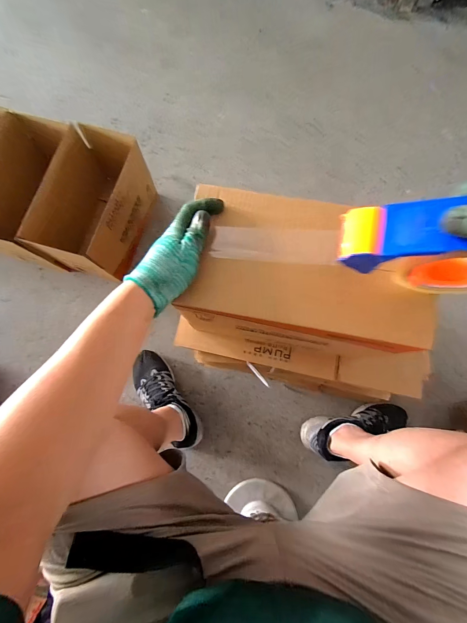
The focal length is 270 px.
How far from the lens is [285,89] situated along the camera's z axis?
39.88 inches

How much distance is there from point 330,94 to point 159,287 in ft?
3.679

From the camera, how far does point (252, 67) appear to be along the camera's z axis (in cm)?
103.2

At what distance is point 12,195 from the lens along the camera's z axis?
0.807 metres

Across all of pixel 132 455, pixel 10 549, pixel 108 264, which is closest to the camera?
pixel 10 549

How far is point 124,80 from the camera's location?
101.6cm

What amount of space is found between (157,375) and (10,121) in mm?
770

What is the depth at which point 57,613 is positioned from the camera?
28.3 cm

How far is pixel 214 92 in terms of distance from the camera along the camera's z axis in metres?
1.003

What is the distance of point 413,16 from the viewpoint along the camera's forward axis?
104.5cm

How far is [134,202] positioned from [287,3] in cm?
107.5

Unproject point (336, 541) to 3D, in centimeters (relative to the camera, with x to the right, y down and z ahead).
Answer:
(13.9, 30.9, 36.7)

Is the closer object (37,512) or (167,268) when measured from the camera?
(37,512)

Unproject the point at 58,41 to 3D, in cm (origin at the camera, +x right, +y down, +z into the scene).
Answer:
(-66.6, -103.1, 104.0)

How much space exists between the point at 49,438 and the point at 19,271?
85.0 cm

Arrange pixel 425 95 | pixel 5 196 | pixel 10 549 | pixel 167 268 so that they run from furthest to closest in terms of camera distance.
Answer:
pixel 425 95, pixel 5 196, pixel 167 268, pixel 10 549

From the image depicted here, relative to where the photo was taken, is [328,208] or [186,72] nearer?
[328,208]

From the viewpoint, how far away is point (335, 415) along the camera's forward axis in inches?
31.04

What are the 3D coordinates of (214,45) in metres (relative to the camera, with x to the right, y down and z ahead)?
(-0.070, -0.999, 1.025)

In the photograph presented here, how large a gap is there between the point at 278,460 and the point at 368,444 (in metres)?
0.291

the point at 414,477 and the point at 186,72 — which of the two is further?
the point at 186,72

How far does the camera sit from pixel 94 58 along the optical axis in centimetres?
103.6

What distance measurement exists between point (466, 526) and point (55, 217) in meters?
1.005
